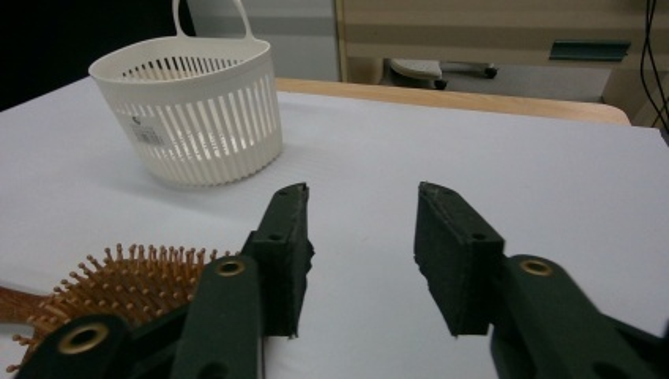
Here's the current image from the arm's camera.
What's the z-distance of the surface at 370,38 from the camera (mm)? The depth is 1423 mm.
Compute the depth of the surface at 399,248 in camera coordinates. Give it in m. About 0.231 m.
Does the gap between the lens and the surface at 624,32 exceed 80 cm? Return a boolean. true
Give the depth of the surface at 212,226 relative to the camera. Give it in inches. I'd say 10.4 in.
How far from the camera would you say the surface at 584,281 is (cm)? Its depth is about 19.8 cm.
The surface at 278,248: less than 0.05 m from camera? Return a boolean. false
